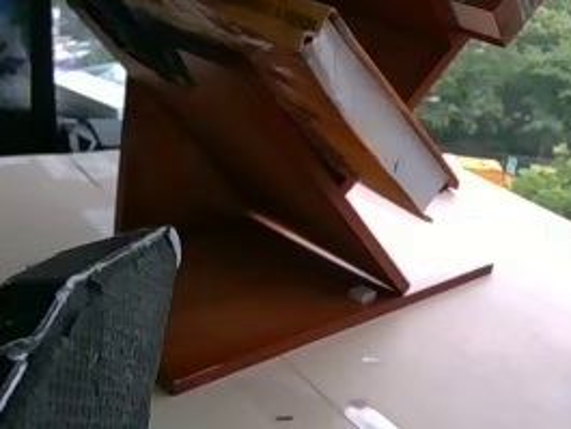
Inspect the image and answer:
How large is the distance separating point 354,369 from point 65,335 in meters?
0.431

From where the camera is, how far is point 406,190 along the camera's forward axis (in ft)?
1.512

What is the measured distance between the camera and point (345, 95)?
0.385m

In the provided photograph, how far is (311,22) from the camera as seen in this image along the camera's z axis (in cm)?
35.2

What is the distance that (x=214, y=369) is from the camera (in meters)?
0.469

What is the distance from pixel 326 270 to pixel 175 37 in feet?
0.736

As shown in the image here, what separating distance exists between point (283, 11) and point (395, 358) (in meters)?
0.237

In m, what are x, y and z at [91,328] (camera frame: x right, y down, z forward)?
(-0.017, 0.010, 0.081)

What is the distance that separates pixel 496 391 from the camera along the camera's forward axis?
48.4 centimetres

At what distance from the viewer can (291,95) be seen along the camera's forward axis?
0.413 metres

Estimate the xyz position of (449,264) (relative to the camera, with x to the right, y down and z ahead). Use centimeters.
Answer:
(12.6, 3.8, 64.7)

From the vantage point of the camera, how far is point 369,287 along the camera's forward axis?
57.5 centimetres

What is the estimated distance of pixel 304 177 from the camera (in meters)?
0.511

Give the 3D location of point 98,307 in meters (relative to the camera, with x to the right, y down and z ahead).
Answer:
(-0.017, 0.008, 0.082)

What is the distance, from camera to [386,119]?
0.416m

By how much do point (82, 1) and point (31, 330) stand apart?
347mm
